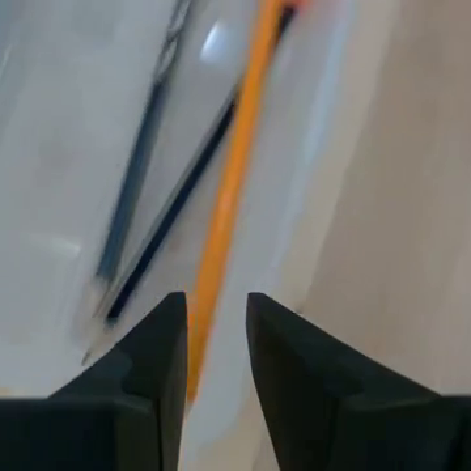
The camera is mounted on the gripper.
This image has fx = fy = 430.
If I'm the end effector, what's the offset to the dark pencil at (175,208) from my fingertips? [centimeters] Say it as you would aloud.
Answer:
one centimetre to the left, then one centimetre up, then six centimetres forward
